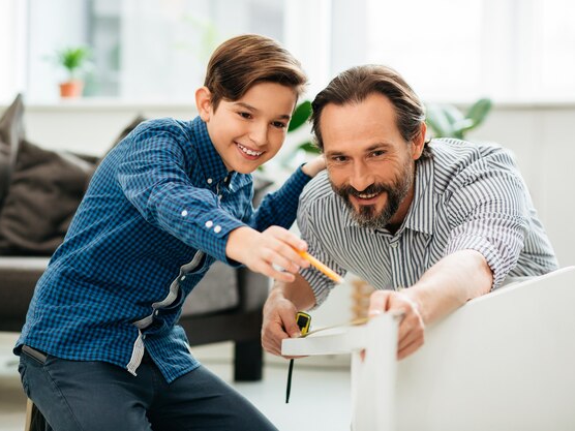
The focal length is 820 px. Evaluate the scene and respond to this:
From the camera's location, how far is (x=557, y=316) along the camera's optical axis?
3.62 feet

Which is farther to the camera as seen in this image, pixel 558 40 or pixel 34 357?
pixel 558 40

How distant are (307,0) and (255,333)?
5.03 ft

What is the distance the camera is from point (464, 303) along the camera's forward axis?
1071mm

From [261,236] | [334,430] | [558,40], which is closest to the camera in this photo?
[261,236]

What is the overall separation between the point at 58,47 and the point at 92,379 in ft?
10.1

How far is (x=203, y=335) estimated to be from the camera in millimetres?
2569

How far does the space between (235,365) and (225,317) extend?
251 millimetres

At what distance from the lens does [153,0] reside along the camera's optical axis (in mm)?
3927

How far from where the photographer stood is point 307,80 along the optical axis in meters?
1.47

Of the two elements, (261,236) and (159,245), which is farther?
(159,245)

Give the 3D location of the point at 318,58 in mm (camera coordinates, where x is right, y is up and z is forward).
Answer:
(131, 675, 3499)

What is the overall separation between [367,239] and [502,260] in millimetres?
383

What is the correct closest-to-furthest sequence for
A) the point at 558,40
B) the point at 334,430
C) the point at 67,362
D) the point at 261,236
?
1. the point at 261,236
2. the point at 67,362
3. the point at 334,430
4. the point at 558,40

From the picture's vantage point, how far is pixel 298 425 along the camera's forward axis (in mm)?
2256

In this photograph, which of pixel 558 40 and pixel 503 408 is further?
pixel 558 40

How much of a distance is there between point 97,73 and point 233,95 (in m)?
2.80

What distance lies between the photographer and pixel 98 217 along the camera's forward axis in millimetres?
1390

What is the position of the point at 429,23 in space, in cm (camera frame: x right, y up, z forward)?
(61, 82, 349)

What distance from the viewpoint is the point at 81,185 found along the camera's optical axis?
9.53 ft

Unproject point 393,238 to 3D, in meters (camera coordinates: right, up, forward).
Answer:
(0.20, -0.04, 1.57)

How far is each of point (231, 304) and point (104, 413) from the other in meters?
1.36

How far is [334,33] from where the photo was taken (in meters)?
3.59
